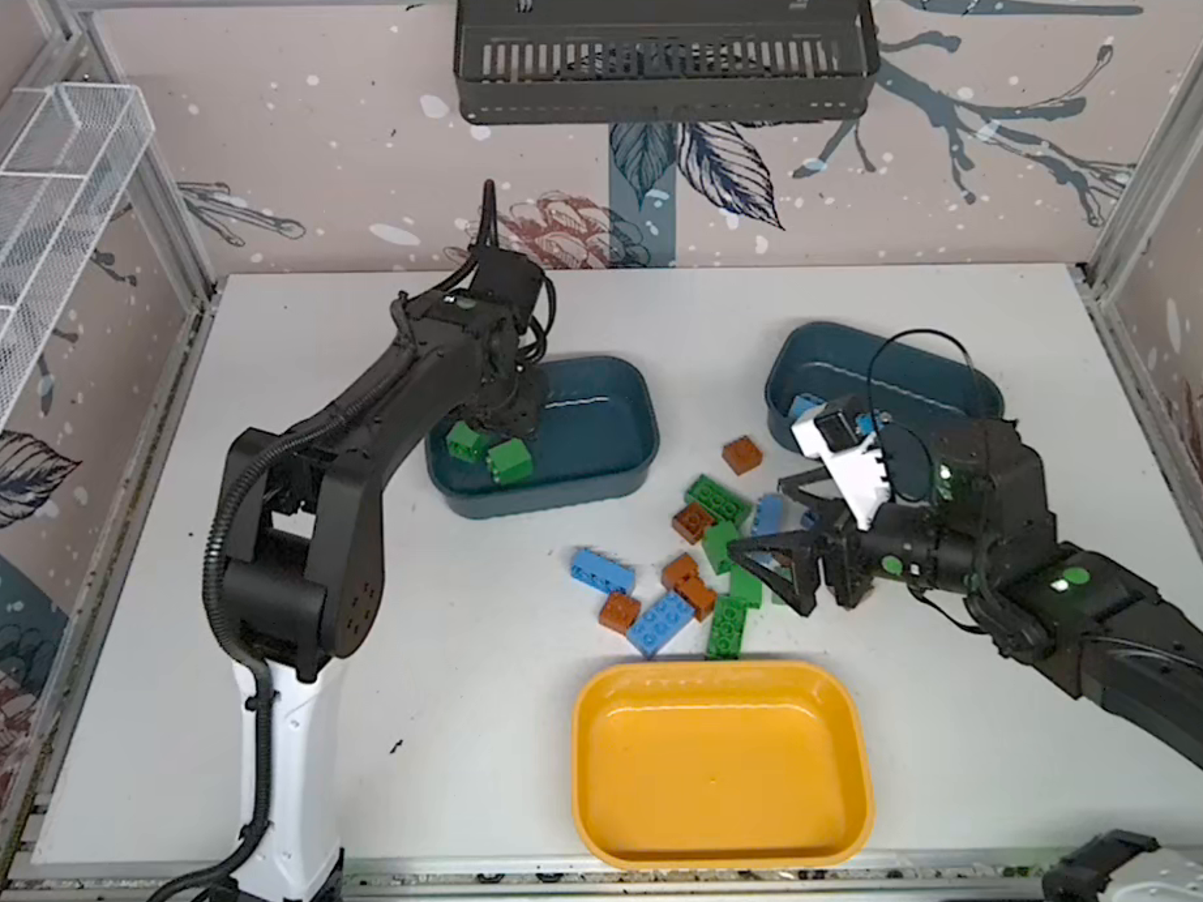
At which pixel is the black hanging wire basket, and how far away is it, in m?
(542, 52), 1.101 m
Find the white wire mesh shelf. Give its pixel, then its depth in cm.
(11, 252), 84.1 cm
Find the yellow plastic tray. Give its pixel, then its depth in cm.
(681, 764), 84.5 cm
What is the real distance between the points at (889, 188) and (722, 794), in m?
0.750
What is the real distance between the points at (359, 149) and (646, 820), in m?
0.805
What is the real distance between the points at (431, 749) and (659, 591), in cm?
26.2
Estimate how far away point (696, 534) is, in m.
0.981
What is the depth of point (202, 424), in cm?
110.9
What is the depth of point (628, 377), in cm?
107.0
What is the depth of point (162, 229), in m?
1.200
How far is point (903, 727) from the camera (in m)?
0.876
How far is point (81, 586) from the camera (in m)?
1.020
